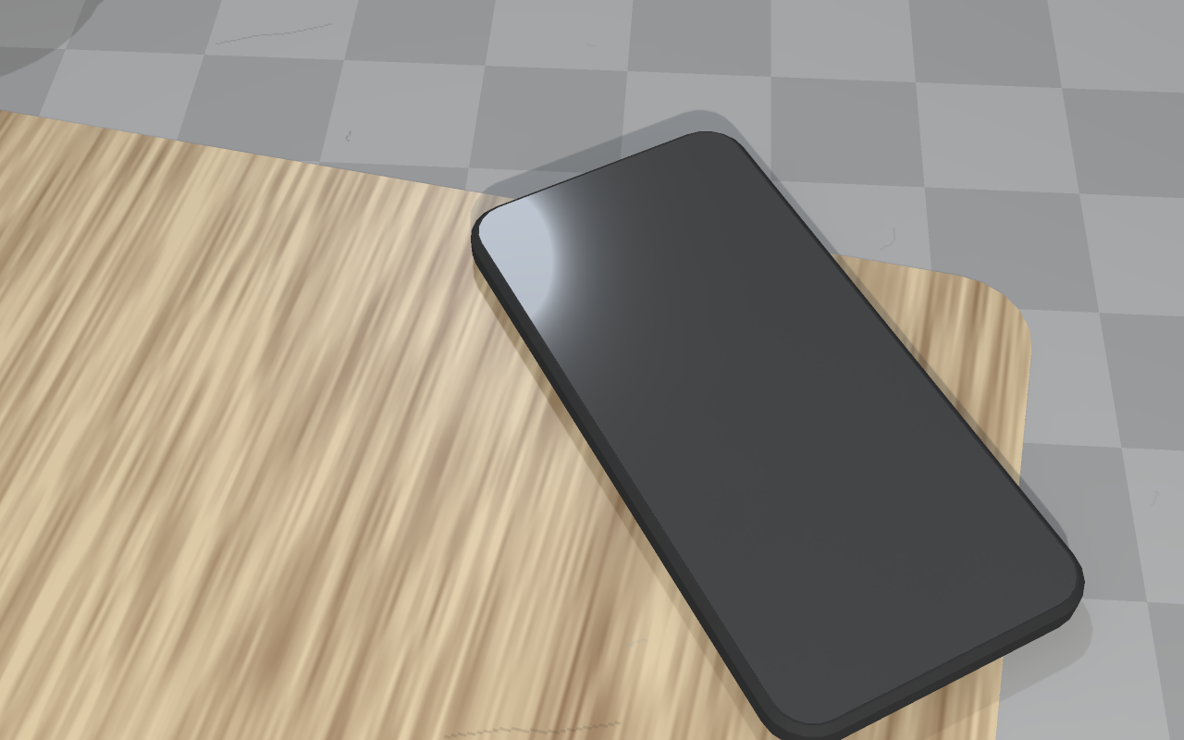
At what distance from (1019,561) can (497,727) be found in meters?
0.108

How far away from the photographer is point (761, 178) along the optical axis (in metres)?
0.372

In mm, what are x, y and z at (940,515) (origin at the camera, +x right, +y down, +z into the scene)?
(70, 29, 314)

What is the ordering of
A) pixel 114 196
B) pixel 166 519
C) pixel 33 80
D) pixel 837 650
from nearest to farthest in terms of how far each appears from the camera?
pixel 837 650, pixel 166 519, pixel 114 196, pixel 33 80

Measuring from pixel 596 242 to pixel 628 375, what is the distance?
3.9 centimetres

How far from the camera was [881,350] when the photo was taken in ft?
1.115

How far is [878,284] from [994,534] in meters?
0.074

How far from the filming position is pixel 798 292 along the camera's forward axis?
35.0 cm

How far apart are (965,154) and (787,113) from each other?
0.150 ft

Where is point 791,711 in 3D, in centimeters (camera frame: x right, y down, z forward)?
(3.7, 6.3, 28.9)

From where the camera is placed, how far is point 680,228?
362 millimetres

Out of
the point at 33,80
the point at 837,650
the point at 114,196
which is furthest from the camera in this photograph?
the point at 33,80

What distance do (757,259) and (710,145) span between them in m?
0.038

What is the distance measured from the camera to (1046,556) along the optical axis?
309 mm

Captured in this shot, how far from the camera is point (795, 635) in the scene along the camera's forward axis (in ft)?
0.980

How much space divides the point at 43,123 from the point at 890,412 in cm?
22.5

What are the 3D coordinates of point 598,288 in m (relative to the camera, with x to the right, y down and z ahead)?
(0.002, -0.018, 0.351)

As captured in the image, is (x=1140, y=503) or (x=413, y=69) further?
(x=413, y=69)

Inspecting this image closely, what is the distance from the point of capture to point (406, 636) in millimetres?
308

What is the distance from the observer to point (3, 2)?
426 mm

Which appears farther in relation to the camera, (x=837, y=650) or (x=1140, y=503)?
(x=1140, y=503)

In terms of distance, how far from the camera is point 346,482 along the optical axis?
13.01 inches
